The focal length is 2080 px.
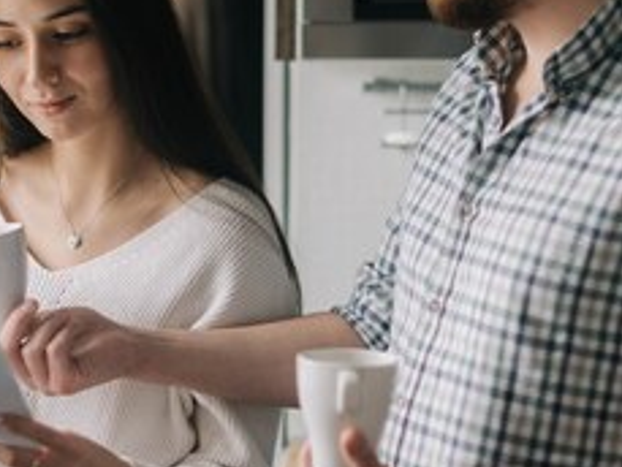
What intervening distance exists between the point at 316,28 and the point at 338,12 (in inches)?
1.4

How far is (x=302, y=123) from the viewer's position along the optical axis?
3.17 m

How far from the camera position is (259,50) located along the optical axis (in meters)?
3.16

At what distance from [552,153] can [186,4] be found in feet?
4.96

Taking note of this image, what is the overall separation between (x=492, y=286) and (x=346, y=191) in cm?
150

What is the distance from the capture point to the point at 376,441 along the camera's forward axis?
1608 millimetres

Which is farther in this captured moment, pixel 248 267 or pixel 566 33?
pixel 248 267

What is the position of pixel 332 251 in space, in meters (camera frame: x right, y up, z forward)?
(0.03, -0.03, 3.19)

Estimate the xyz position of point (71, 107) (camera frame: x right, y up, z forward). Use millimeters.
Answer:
(-248, 131, 2154)

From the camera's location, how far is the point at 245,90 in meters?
3.16

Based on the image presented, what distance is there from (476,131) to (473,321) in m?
0.20

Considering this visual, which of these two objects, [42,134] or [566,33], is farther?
[42,134]

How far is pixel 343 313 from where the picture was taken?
6.72 ft

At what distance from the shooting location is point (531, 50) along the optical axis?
1783 mm

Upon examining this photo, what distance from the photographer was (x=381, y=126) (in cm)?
318

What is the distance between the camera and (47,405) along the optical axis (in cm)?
214

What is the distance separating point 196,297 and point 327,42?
709 mm

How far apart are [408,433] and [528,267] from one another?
0.20m

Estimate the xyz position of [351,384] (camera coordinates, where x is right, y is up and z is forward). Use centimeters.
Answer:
(3, -11, 156)

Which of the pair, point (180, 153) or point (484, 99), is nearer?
point (484, 99)

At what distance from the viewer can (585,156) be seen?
65.7 inches
